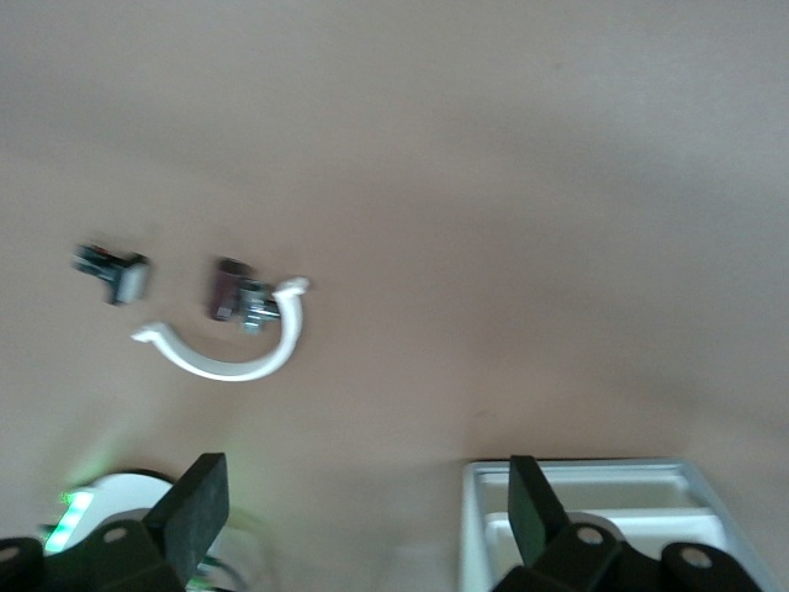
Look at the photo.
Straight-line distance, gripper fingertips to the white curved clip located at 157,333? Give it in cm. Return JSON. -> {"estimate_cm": 43.2}
